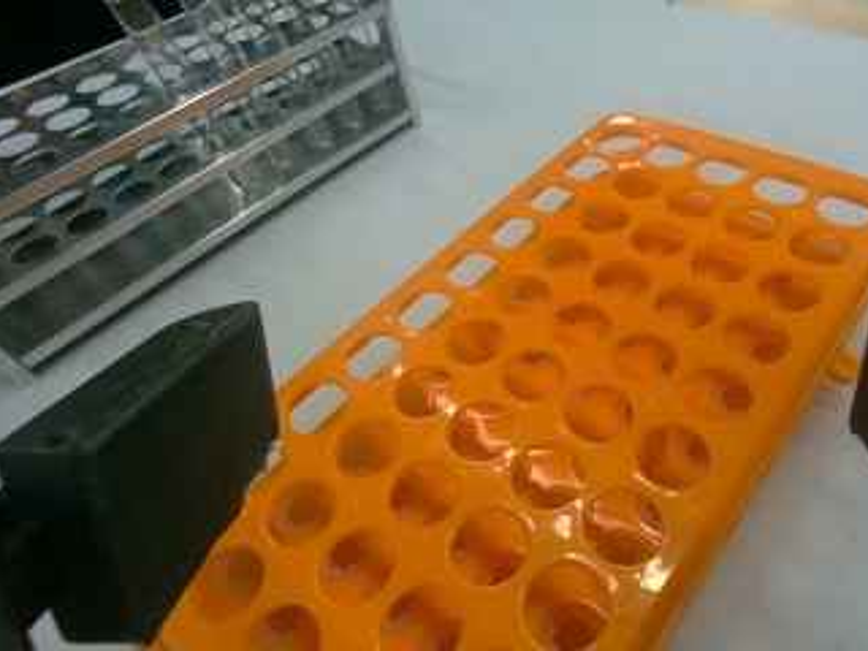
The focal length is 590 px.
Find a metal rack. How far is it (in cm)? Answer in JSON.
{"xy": [96, 191], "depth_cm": 27.0}
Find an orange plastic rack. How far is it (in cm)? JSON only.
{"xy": [543, 416], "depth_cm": 15.8}
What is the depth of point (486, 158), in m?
0.327
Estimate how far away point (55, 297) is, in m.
0.257
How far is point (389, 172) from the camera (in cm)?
32.9
